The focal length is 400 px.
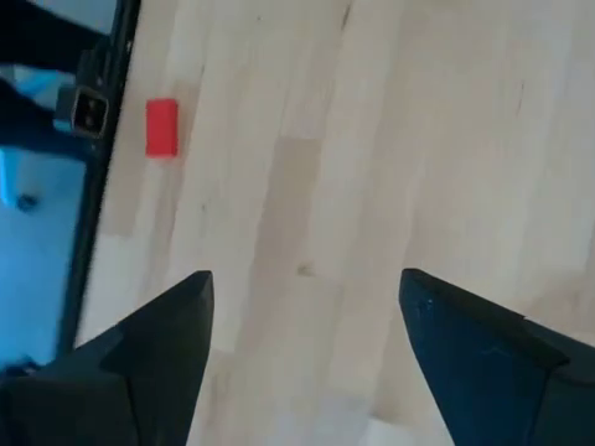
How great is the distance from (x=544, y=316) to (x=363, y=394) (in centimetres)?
17.3

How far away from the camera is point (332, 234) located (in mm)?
393

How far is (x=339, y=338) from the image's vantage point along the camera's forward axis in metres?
0.390

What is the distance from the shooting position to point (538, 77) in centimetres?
35.6

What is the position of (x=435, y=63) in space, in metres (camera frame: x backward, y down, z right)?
(-0.375, -0.147, 0.127)

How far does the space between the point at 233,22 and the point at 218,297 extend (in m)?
0.293

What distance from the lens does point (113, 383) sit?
0.052 metres

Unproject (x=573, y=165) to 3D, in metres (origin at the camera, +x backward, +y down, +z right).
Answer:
(-0.350, -0.049, 0.233)

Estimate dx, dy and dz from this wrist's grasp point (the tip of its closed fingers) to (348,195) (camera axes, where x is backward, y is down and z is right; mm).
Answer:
(-280, -45, 45)

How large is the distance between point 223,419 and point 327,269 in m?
0.194

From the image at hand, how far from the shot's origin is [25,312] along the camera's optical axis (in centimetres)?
143.9

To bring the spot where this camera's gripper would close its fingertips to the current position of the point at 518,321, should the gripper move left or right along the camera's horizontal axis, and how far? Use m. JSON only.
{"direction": "right", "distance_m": 0.036}

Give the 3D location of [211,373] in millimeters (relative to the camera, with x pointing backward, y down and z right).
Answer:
(-419, 159, -91)

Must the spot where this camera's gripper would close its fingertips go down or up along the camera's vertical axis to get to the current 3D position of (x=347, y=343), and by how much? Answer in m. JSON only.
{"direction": "down", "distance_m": 0.098}

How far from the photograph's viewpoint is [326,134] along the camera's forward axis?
1.300 feet

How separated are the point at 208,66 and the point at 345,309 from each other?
292 mm

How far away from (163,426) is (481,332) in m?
0.059

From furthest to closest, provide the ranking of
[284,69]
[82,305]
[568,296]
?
[82,305] → [284,69] → [568,296]

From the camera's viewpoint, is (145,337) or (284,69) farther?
(284,69)

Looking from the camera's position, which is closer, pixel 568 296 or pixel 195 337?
pixel 195 337

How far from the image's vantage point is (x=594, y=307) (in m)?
0.345

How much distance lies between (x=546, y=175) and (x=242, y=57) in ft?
1.014

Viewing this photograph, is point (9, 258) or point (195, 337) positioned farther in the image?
point (9, 258)

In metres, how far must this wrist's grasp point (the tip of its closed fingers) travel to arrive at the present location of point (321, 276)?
0.288

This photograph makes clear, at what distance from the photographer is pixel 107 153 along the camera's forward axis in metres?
0.450

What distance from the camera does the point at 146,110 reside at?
0.436 m

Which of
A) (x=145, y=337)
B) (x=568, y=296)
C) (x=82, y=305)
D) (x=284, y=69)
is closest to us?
(x=145, y=337)
